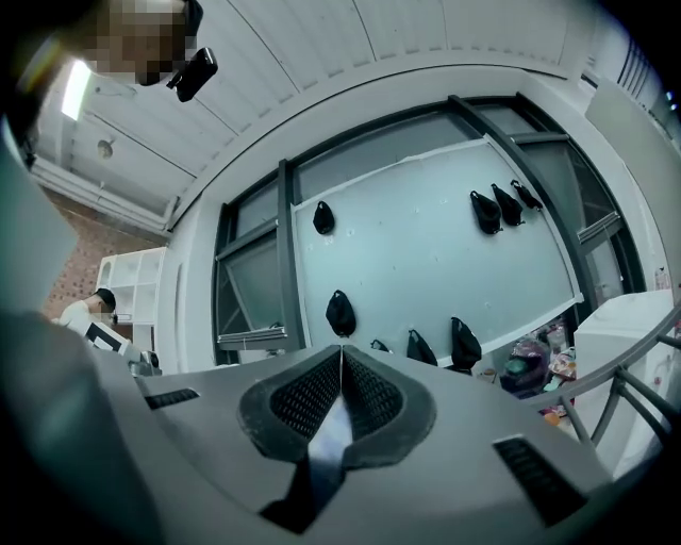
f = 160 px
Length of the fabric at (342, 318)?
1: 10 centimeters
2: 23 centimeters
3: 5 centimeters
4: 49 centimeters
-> 2
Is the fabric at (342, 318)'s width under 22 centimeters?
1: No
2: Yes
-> 2
